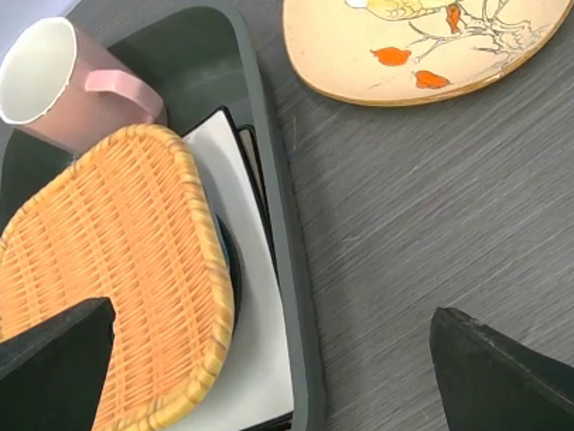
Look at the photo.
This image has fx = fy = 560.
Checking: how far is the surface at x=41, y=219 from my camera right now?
Maybe 40.4 centimeters.
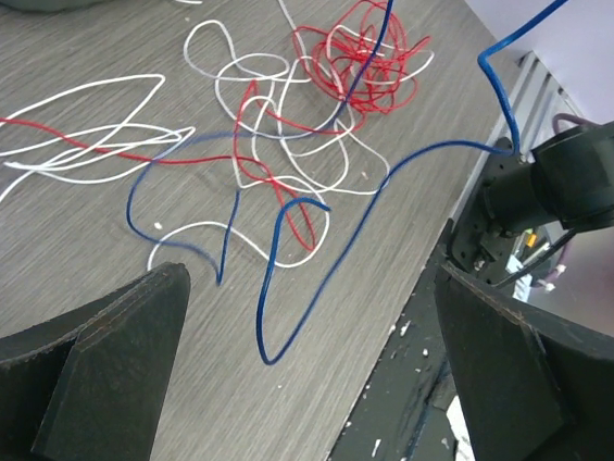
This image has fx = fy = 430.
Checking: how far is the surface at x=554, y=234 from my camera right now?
Maybe 51.0 centimeters.
